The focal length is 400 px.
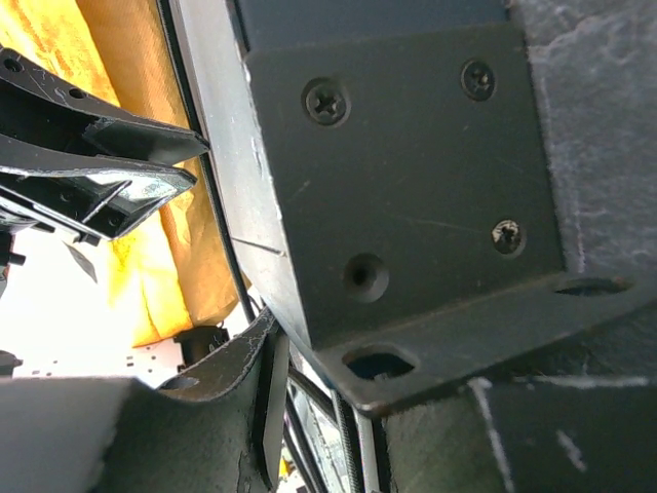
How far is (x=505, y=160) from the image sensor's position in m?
0.06

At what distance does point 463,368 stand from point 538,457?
0.01 meters

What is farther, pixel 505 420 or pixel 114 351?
pixel 114 351

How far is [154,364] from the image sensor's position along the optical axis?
541 mm

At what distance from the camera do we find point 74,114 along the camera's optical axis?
9.28 inches

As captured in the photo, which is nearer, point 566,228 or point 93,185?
point 566,228

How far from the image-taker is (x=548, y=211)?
0.06m

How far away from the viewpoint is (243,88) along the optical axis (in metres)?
0.05

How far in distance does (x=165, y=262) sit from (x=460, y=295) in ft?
1.54

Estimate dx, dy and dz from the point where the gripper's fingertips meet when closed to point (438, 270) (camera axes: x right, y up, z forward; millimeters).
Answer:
(18, 17, -91)

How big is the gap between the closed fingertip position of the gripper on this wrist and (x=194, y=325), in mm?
471

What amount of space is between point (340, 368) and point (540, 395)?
0.02 meters

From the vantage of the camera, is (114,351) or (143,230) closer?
(143,230)

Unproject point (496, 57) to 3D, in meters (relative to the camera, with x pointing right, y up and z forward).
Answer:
(0.026, 0.029, 0.060)

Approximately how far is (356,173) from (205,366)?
5.5 cm

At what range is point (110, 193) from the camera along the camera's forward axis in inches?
9.28

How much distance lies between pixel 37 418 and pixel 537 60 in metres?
0.08

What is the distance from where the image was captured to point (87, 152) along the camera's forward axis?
25.7 centimetres

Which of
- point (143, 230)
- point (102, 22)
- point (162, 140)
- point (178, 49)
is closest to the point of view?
point (178, 49)

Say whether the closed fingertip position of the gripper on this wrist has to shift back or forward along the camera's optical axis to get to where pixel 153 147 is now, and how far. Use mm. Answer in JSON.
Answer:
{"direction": "forward", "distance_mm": 101}

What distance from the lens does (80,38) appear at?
12.67 inches

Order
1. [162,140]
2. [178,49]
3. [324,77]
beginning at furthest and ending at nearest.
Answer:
1. [162,140]
2. [178,49]
3. [324,77]

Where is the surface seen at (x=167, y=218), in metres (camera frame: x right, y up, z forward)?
(-0.179, 0.033, 0.452)

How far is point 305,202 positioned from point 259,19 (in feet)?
0.08

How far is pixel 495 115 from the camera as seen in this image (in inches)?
2.37

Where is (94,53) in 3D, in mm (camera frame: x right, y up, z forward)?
(-191, 160, 327)

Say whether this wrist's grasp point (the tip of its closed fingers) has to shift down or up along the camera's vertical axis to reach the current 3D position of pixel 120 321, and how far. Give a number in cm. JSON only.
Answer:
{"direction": "down", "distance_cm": 7.9}
